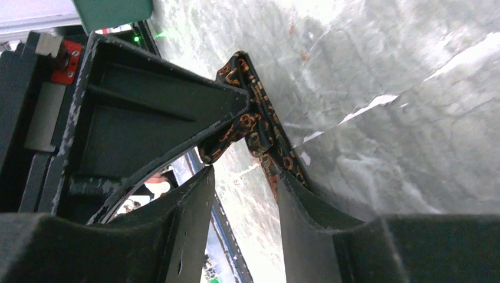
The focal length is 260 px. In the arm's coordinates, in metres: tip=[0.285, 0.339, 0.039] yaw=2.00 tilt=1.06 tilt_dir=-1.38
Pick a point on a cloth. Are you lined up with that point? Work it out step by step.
Cloth: at (256, 127)
Spot straight below the gripper: (270, 162)
Offset right in the picture ≈ -0.012 m
Offset up in the picture ≈ 0.019 m
Picture right, in the arm's axes = (cos(yaw), sin(yaw)) = (cos(2.00), sin(2.00)) = (-0.416, 0.909)
Picture up, in the arm's axes = (-sin(yaw), cos(yaw)) = (-0.909, -0.416)
Move = offset right · picture right + offset up · picture up = -0.012 · (-0.416, 0.909) + 0.019 · (-0.909, -0.416) = (-0.012, -0.019) m
Goal = tip + move = (0.285, 0.339) + (-0.012, -0.019) = (0.273, 0.320) m
Length of the move = √((-0.012)² + (-0.019)²) = 0.022 m
Lined up (within 0.02 m)? 0.022 ≥ 0.02, so no
